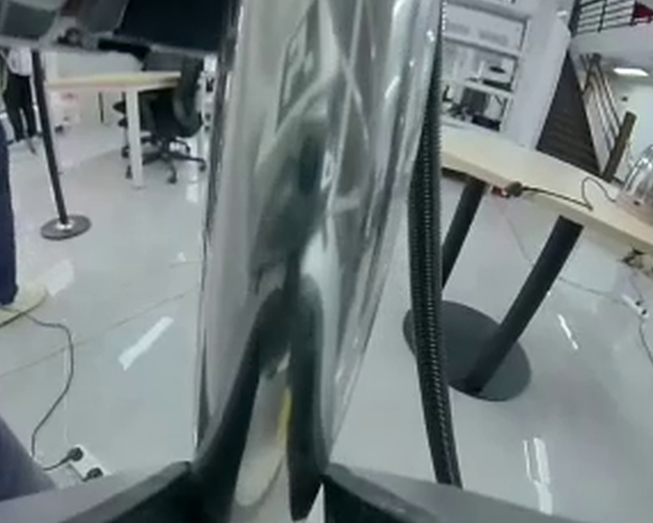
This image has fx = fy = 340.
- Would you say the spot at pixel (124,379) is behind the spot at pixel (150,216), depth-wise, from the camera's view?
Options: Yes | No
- No
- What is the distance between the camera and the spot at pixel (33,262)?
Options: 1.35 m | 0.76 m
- 1.35 m
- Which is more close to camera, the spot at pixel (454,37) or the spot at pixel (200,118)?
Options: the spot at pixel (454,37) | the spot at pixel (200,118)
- the spot at pixel (200,118)
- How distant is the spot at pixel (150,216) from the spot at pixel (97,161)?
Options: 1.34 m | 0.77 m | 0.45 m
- 1.34 m
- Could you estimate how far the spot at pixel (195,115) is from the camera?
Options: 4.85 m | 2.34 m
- 2.34 m
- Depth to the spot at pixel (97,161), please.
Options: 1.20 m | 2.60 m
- 2.60 m
